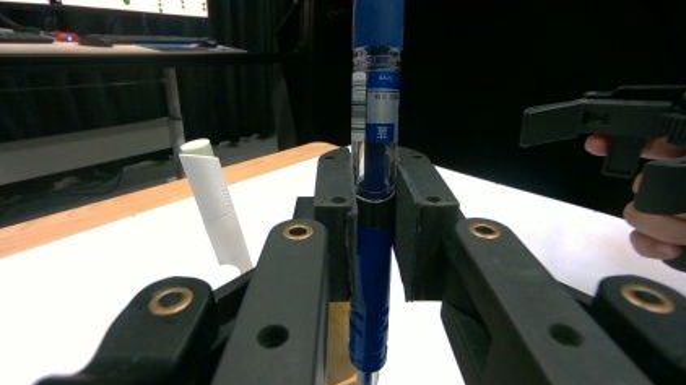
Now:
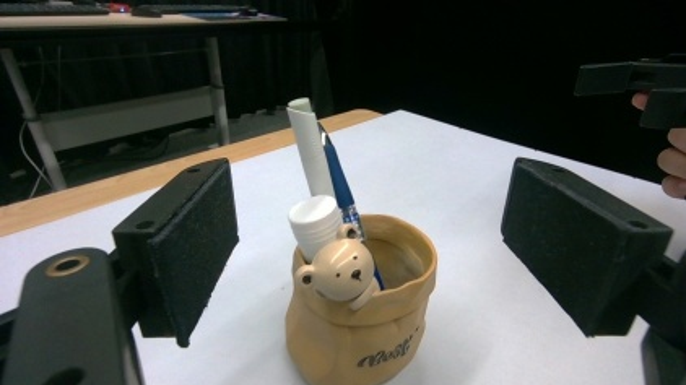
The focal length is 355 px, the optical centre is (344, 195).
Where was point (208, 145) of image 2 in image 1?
[167, 178]
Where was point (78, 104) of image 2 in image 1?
[18, 136]
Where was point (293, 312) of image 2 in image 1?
out of view
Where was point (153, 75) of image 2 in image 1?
[107, 106]
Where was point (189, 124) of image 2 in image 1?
[146, 156]
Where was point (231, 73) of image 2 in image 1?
[192, 105]
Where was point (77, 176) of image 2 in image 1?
[13, 214]
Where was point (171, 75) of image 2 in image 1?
[126, 106]
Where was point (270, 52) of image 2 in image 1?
[233, 84]
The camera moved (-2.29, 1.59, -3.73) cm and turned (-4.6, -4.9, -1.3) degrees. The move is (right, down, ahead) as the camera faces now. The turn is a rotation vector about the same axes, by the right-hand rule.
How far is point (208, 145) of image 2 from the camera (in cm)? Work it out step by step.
In image 1: (167, 178)
Lens distortion: small
Without the rotation = (167, 178) rotated by (4.6, 4.9, 1.3) degrees = (203, 147)
Shift in x = 203 - 208 = -5 px, too small to triangulate
Depth by eye ~ 203.5 cm
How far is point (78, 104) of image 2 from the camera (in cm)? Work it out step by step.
In image 1: (18, 136)
Lens distortion: small
Without the rotation = (18, 136) rotated by (4.6, 4.9, 1.3) degrees = (67, 105)
Shift in x = 67 - 78 = -11 px
Pixels from centre = 67 - 344 = -277 px
Depth = (focal length * move right - pixels from centre * move ahead) / shift = (355 * (-2.29) - (-277) * (-3.73)) / (-11) = (-812.95 - 1033.21) / (-11) = -1846.16 / (-11) = 167.8 cm
